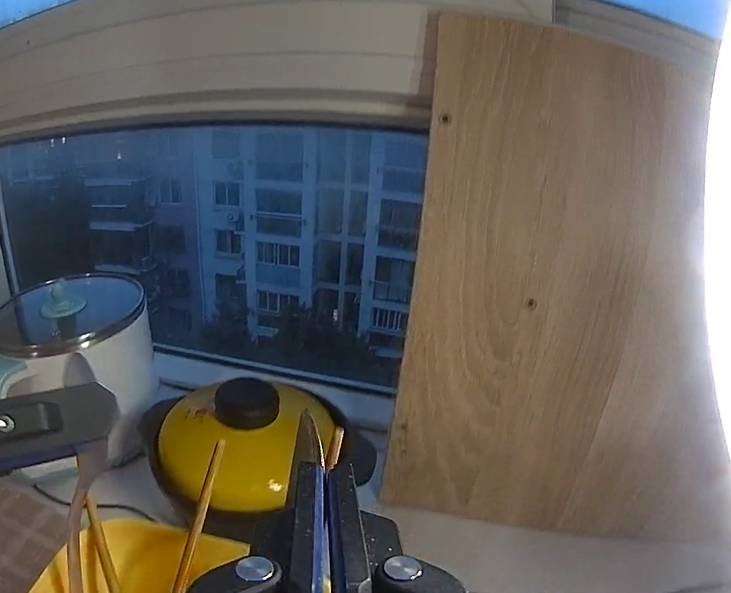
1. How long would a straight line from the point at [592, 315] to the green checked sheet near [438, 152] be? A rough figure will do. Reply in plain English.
I can't find the green checked sheet in this picture.
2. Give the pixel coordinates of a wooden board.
[541, 280]
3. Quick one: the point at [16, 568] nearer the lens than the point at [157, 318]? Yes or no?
Yes.
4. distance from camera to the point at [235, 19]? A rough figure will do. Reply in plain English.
I'd say 337 millimeters.
